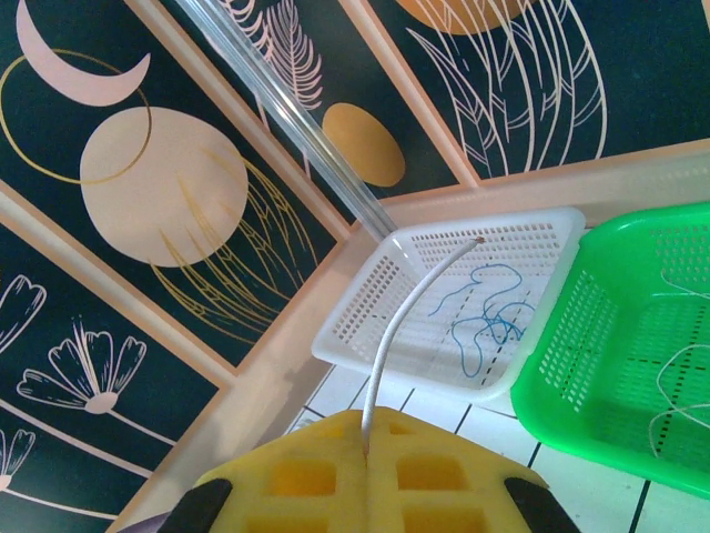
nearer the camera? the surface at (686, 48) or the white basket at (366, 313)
The closer one is the surface at (686, 48).

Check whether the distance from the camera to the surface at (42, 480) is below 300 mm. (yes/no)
No

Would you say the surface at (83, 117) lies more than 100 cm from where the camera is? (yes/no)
No

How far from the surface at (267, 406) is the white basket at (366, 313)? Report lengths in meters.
About 0.263 m, straight-line.

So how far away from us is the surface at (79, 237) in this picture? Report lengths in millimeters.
Roughly 626 mm.

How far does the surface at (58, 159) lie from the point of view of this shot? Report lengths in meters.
Around 0.609 m.

